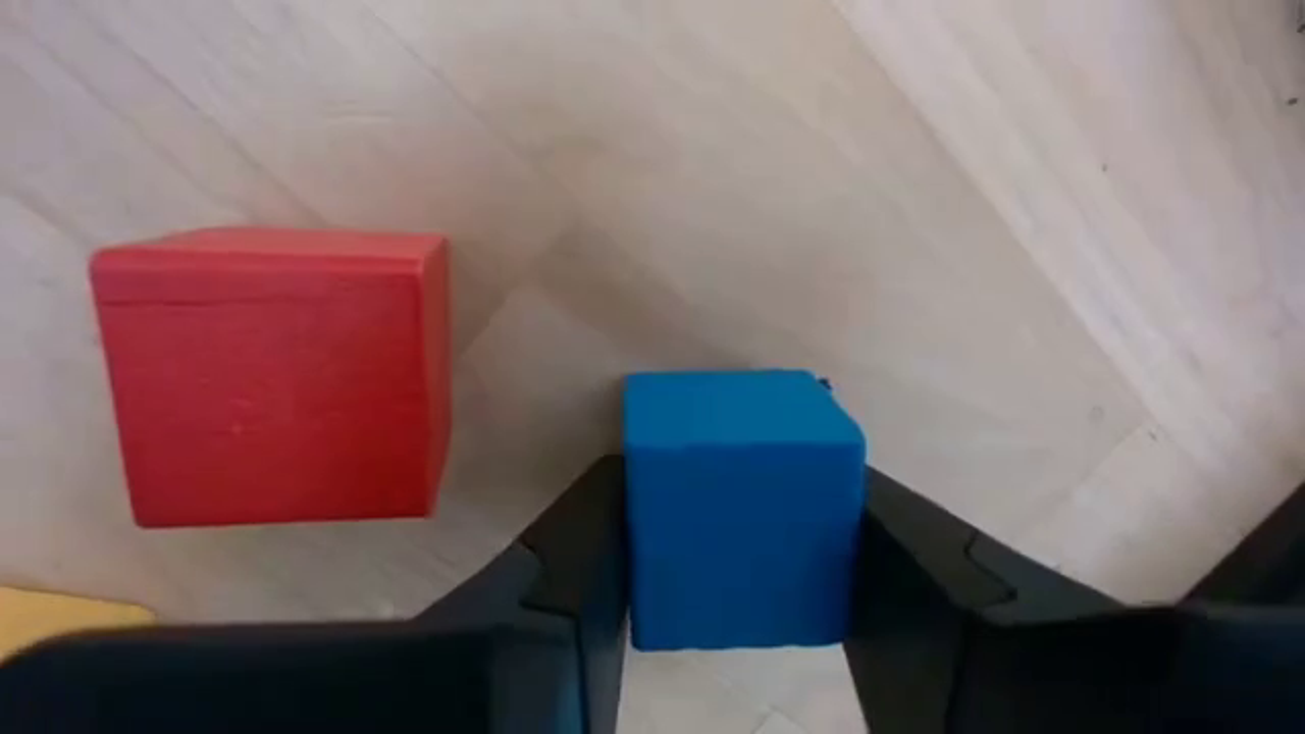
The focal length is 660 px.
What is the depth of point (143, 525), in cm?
7.0
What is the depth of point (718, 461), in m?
0.079
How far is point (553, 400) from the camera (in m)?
0.100
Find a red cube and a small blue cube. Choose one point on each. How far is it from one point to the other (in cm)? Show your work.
Red cube: at (274, 327), depth ≈ 6.6 cm
Small blue cube: at (745, 445), depth ≈ 7.9 cm
Difference in the image plane ≈ 5.1 cm
Depth difference = 7.9 − 6.6 = 1.3 cm
Straight-line distance = √(difference in the image plane² + depth difference²) = √(5.1² + 1.3²) = 5.3 cm
